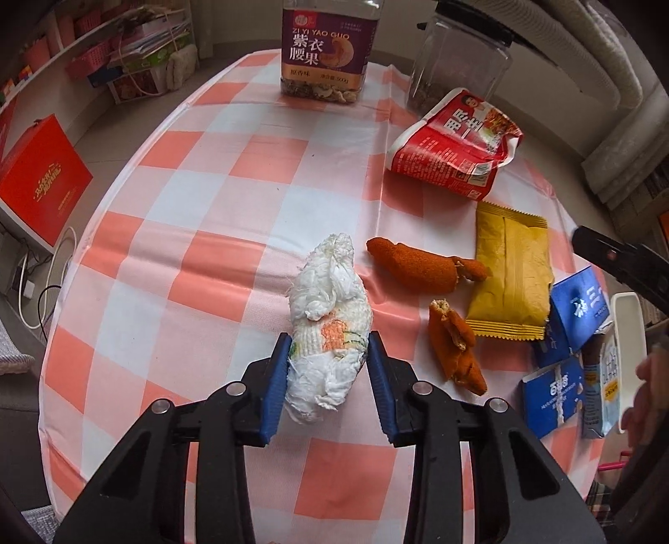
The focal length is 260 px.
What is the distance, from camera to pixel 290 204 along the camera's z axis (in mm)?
183

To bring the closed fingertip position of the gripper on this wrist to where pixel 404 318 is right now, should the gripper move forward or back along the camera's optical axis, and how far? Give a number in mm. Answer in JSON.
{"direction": "forward", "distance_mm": 30}

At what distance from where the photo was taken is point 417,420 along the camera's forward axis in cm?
6.6

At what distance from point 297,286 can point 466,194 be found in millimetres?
161

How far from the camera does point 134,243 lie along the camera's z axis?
158mm

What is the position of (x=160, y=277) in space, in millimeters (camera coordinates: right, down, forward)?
(-117, 0, 152)

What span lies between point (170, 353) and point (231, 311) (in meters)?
0.050

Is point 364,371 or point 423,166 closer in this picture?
point 364,371

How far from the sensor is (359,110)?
24.1 centimetres

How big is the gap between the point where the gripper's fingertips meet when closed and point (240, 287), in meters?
0.068

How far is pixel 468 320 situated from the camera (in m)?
0.160

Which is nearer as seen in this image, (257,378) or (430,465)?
(430,465)

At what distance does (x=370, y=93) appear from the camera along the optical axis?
0.260 m

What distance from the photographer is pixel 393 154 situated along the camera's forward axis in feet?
0.593

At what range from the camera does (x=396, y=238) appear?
0.182 metres

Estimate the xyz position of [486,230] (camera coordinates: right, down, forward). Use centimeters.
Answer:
(13.3, -4.0, 18.7)

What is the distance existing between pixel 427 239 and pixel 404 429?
15.3cm

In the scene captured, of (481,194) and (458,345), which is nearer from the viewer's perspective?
(458,345)

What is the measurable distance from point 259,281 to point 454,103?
24.1cm

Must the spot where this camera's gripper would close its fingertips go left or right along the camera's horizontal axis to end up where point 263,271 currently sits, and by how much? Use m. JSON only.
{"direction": "left", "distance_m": 0.042}

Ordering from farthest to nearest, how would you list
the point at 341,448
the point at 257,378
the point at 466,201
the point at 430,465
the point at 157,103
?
the point at 157,103, the point at 466,201, the point at 341,448, the point at 257,378, the point at 430,465

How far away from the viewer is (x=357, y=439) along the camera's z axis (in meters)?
0.129

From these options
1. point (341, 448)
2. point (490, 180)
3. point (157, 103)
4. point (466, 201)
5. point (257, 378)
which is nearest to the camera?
point (257, 378)

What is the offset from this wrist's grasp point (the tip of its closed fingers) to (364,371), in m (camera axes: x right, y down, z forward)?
(0.021, 0.021, 0.014)

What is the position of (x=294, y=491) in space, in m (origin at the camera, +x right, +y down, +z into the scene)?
(-0.020, 0.126, 0.112)

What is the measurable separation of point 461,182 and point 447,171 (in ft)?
0.047

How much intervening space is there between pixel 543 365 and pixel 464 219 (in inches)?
5.72
